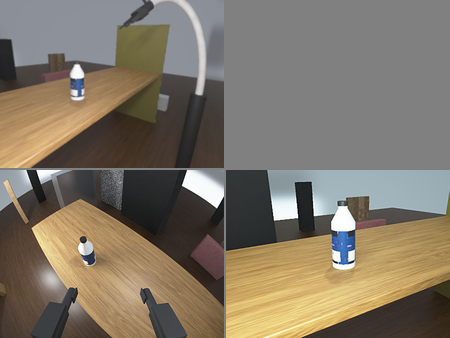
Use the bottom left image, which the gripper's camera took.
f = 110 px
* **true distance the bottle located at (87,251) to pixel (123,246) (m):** 0.264
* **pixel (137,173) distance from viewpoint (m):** 1.054
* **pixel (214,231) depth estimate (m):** 1.711
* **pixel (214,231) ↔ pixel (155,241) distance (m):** 1.742
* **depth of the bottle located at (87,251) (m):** 0.488
